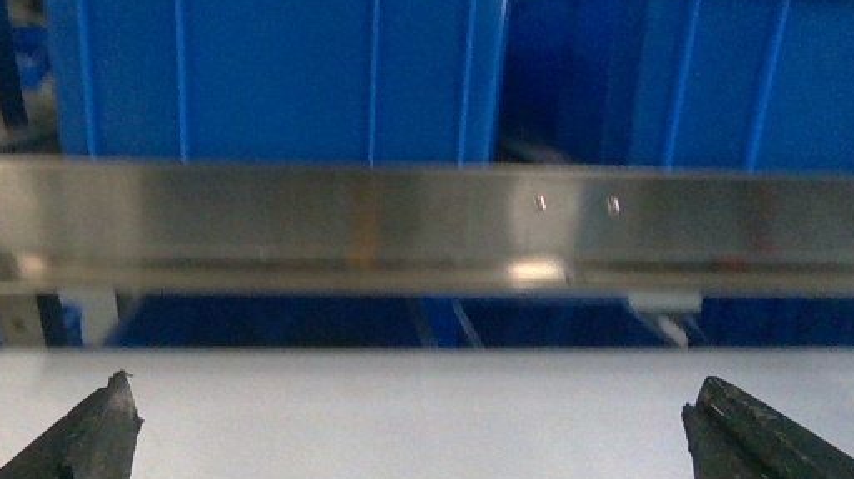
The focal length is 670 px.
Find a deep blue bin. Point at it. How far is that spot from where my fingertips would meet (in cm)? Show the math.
Where the fingertips would meet: pixel (406, 412), depth ≈ 10.0 cm
Deep blue bin: pixel (238, 42), depth ≈ 45.0 cm
Forward = object depth - fingertip depth = 45.0 - 10.0 = 35.0 cm
Right of the fingertips ≈ -8.2 cm
Down from the fingertips ≈ -17.1 cm
Distance = √(forward² + right² + down²) = √(35.0² + (-8.2)² + (-17.1)²) = 39.8 cm
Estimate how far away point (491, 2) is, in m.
0.45
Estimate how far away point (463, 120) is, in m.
0.47
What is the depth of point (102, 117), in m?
0.46
